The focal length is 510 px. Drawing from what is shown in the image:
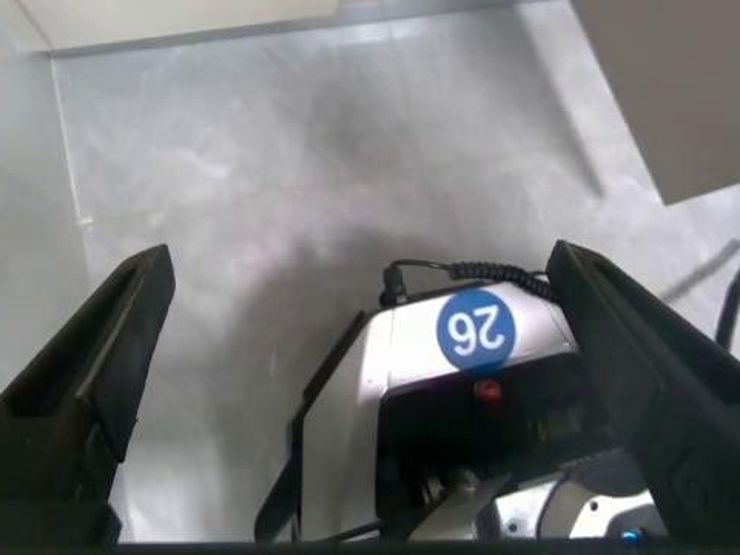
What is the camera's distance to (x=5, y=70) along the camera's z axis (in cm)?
57.8

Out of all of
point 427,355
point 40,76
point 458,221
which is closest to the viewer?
point 427,355

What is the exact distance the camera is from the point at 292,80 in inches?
33.16

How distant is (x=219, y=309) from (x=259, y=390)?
14.4cm

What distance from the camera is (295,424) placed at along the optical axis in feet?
1.871

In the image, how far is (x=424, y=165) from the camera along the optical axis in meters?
0.878

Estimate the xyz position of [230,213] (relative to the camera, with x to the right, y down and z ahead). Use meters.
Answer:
(-0.225, -0.102, 0.796)

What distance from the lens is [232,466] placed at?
0.760 metres

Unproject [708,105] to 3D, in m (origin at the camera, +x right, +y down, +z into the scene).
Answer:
(0.480, -0.245, 0.758)

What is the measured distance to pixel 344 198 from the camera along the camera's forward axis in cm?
83.9

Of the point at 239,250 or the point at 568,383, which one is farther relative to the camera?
the point at 239,250

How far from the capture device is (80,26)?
63.9cm

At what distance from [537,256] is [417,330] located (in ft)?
1.345

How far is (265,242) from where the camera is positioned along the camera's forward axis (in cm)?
80.2

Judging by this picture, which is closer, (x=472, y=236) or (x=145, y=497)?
(x=145, y=497)

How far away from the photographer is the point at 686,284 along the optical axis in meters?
0.973

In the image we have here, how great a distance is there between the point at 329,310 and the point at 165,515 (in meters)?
0.400

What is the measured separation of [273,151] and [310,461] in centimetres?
50.0

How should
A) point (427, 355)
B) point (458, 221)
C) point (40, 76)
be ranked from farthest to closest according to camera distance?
point (458, 221), point (40, 76), point (427, 355)

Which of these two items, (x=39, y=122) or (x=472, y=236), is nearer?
(x=39, y=122)

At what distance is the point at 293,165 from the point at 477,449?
515 millimetres

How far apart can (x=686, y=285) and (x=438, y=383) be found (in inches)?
25.42

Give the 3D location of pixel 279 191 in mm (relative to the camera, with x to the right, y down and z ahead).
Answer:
(-149, -139, 816)
